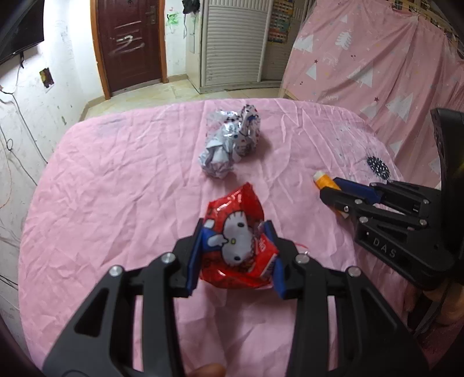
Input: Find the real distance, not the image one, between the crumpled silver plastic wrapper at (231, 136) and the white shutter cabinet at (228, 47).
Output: Around 74.5 inches, point to point.
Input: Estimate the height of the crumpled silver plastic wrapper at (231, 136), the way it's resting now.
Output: Its top is 1.4 inches up.
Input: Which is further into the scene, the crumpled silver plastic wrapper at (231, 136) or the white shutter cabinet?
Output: The white shutter cabinet is further away.
